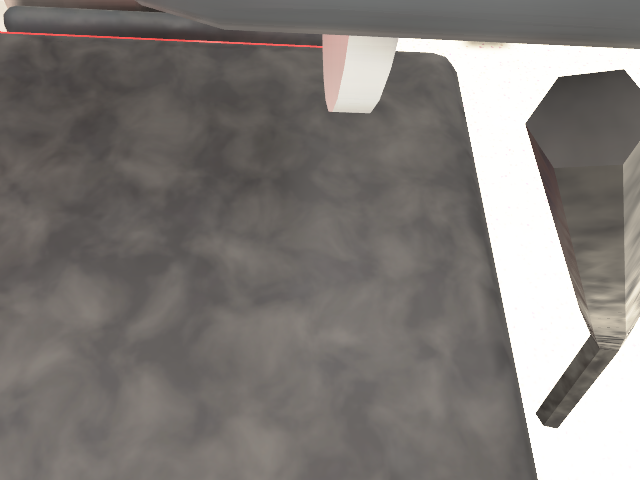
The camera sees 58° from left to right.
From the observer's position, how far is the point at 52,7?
78.8 centimetres

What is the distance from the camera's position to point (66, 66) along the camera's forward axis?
1.743 ft

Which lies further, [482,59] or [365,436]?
[482,59]

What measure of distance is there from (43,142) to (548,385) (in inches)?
49.84

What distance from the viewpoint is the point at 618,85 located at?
0.142 m

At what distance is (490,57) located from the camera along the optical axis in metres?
2.003

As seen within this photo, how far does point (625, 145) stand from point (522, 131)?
1810 mm

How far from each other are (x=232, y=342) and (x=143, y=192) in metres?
0.148

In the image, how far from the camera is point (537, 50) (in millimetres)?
2040

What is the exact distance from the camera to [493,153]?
5.805 feet

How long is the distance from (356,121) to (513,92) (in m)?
1.571

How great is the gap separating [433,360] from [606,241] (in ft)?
0.777

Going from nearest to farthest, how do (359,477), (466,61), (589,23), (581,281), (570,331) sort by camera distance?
(589,23)
(581,281)
(359,477)
(570,331)
(466,61)

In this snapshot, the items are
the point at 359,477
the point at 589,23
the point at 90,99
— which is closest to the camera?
the point at 589,23

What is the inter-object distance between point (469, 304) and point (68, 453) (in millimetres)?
286

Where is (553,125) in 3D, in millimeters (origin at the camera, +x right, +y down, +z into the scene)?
(59, -29, 146)

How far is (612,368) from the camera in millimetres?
1422

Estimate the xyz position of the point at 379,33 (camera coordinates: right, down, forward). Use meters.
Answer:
(0.014, -0.049, 0.139)

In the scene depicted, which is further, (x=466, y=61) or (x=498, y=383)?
(x=466, y=61)

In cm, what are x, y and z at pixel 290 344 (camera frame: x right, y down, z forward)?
(-2.0, 7.2, 40.3)

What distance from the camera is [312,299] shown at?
16.64 inches

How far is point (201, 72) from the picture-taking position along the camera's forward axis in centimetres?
53.9

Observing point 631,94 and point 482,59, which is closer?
point 631,94
